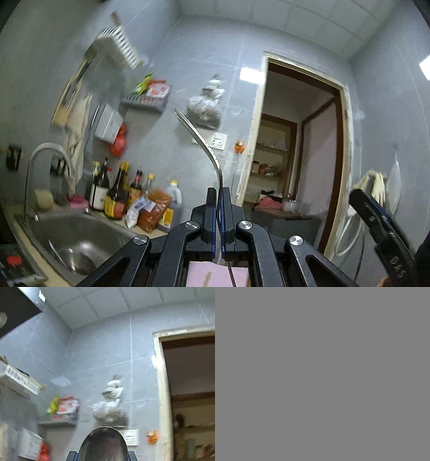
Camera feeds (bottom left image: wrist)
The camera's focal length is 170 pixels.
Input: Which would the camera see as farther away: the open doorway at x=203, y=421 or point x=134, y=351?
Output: open doorway at x=203, y=421
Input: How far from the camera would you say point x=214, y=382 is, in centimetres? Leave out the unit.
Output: 194.2
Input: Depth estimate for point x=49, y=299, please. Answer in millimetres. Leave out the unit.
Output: 1342
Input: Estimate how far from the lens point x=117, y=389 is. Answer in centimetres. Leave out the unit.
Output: 92.2
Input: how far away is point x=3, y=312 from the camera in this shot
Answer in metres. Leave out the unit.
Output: 0.584
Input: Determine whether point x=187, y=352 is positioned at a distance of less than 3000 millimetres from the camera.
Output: yep
